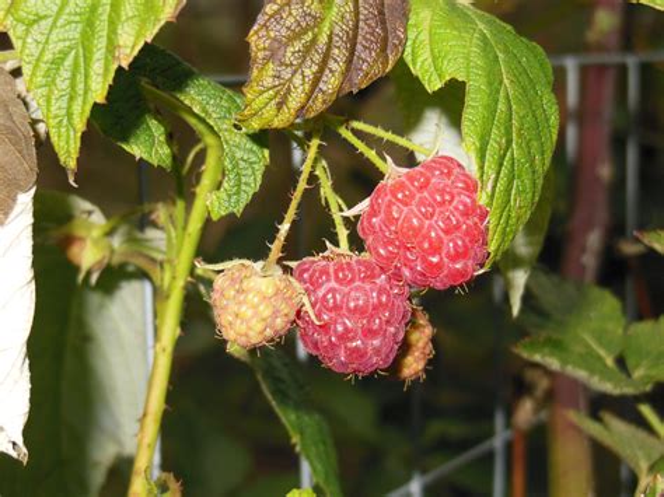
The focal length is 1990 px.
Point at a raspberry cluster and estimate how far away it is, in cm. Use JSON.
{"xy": [369, 283], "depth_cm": 32.7}
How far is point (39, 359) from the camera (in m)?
0.401
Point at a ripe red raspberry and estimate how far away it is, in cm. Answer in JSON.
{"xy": [427, 224], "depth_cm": 31.9}
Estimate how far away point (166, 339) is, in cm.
35.0
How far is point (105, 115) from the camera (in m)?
0.325
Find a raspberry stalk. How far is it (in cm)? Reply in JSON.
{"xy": [294, 202], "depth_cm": 31.8}
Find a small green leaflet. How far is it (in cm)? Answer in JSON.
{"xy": [216, 116], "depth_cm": 33.2}
